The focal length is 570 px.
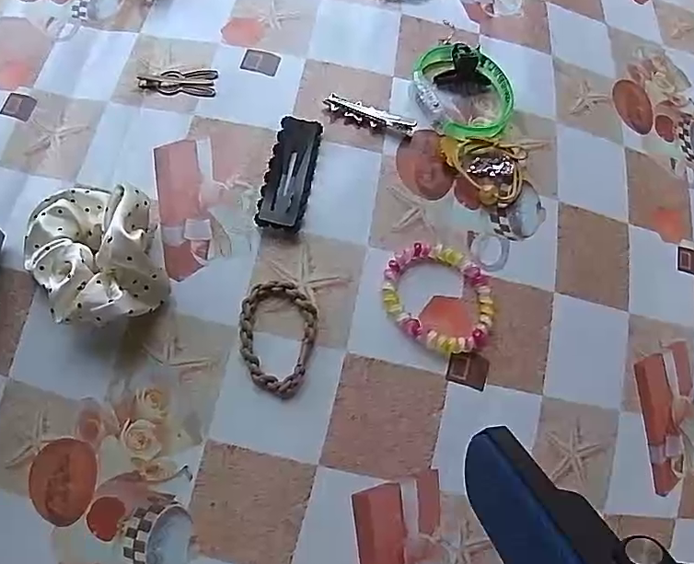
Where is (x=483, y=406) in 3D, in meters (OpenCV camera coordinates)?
(0.084, 0.073, 0.329)

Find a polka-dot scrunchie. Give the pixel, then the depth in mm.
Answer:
[97,251], 306 mm

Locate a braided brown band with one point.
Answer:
[276, 339]

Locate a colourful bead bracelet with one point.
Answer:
[437,297]

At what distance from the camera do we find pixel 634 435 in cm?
33.6

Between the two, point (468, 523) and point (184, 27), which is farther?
point (184, 27)

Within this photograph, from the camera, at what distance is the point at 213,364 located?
314 millimetres

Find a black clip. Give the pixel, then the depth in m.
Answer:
(290,182), 0.349 m

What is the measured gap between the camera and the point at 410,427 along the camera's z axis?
32.0 cm

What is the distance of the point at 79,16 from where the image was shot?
0.372m

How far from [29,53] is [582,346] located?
1.458 ft

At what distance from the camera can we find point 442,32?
1.344 feet

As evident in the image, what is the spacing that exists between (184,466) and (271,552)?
6.9 cm

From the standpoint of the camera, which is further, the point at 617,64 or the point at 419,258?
the point at 617,64

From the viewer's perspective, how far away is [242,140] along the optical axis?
0.358 metres

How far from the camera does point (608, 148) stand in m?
0.398

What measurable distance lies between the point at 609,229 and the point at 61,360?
14.72 inches

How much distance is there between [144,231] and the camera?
30.6 centimetres

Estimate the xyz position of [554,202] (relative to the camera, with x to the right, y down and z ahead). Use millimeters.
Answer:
(147, -53, 376)

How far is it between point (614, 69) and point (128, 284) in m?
0.419

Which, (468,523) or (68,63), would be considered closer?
(468,523)
